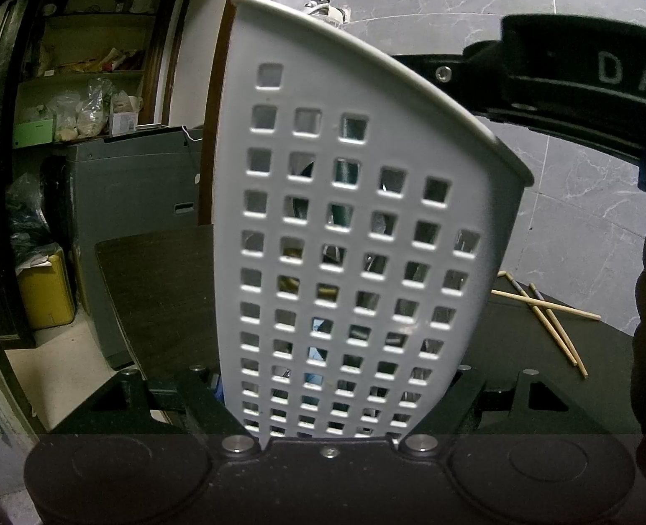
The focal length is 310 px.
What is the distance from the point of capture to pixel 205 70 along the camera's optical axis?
1.116 m

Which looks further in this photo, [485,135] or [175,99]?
[175,99]

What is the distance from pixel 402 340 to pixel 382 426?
3.3cm

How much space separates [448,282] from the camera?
71 mm

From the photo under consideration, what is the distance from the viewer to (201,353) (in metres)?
0.197

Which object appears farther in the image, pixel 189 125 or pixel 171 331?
pixel 189 125

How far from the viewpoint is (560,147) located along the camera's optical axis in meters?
0.339

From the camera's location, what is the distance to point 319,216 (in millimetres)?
69

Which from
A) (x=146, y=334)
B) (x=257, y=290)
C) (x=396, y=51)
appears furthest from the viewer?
(x=396, y=51)

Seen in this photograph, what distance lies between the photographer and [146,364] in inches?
6.84

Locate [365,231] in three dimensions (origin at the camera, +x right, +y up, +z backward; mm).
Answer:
(9, 7, -69)

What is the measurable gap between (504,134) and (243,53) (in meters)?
0.482

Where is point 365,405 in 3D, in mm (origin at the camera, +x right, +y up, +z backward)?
(13, -43, -87)

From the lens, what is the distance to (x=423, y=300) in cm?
7.2

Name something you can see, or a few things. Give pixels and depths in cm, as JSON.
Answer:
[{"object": "white perforated utensil holder", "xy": [348, 240], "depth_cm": 7.0}, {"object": "grey cabinet", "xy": [134, 207], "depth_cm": 90.2}, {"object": "dark table", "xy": [160, 290], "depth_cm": 26.4}]

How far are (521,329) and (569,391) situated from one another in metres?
0.105

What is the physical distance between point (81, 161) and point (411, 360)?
1036mm

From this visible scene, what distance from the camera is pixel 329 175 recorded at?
6.5 centimetres
